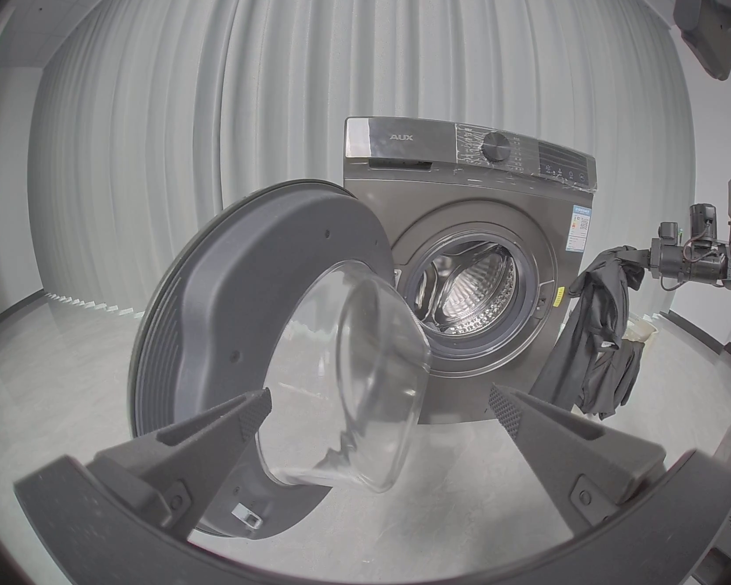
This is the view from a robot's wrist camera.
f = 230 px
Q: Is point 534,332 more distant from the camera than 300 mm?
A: yes
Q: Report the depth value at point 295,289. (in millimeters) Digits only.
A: 179
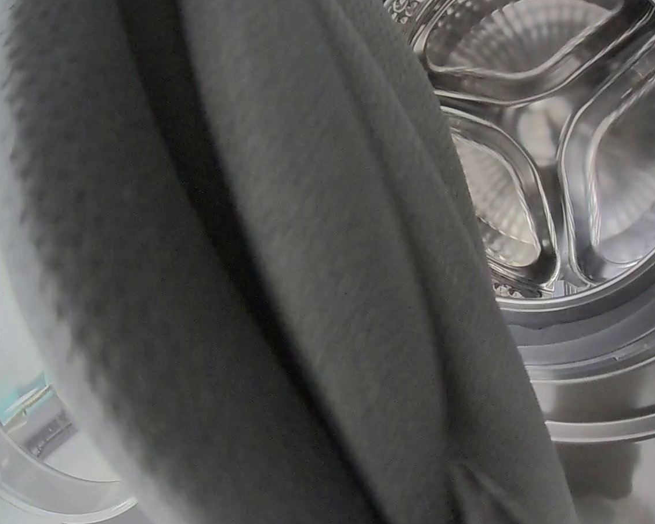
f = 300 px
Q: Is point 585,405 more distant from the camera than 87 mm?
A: yes
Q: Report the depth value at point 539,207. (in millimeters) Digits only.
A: 367
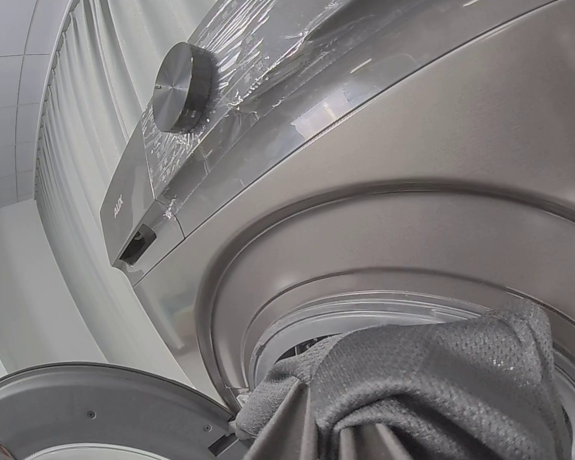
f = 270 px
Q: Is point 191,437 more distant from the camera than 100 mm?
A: yes
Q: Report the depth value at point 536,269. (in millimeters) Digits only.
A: 91
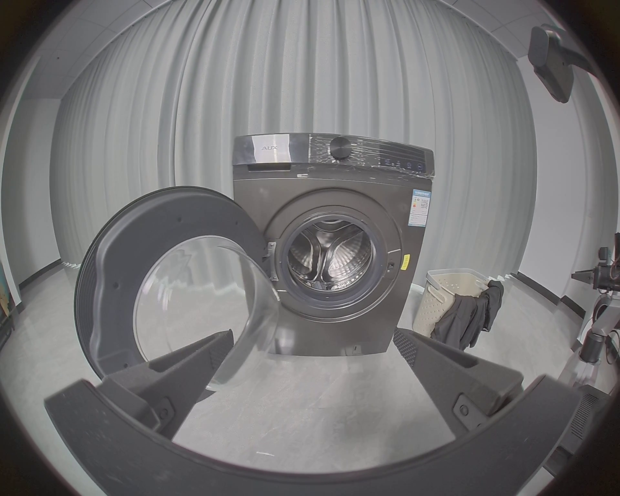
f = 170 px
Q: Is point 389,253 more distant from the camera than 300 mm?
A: yes
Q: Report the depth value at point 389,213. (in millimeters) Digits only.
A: 454
